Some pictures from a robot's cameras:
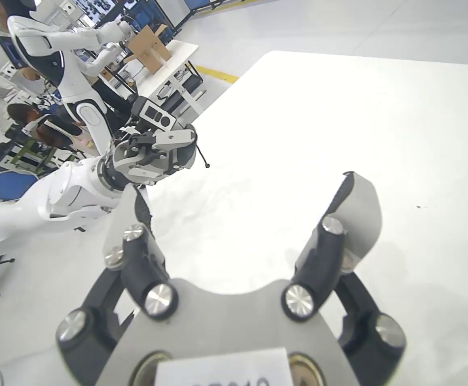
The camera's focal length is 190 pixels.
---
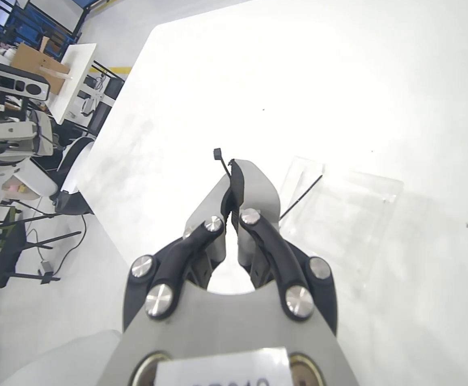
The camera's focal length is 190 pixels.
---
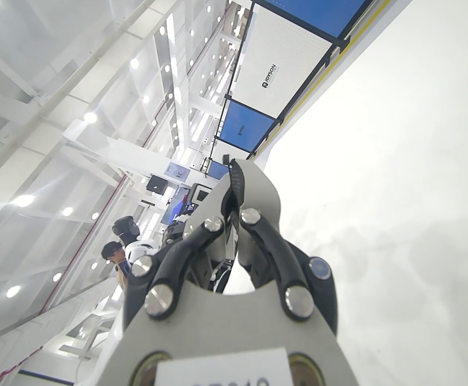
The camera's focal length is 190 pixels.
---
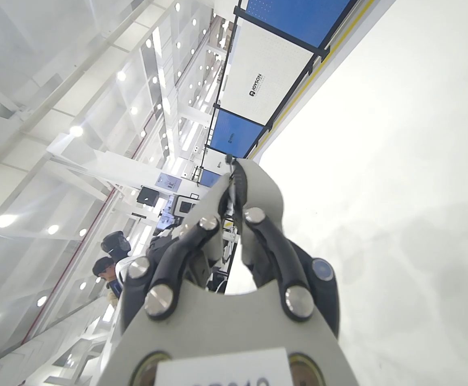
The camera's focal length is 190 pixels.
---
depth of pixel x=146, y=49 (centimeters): 589.5
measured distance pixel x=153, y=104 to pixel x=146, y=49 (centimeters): 186.1
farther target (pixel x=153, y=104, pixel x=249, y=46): pixel x=153, y=104
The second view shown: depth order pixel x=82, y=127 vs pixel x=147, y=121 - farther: pixel x=82, y=127
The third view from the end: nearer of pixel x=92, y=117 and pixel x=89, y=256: pixel x=89, y=256
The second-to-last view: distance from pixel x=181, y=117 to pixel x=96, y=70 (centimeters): 291.8
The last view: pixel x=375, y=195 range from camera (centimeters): 19.2
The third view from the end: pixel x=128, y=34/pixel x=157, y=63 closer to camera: pixel x=157, y=63
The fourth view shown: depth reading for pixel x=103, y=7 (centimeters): 482.9
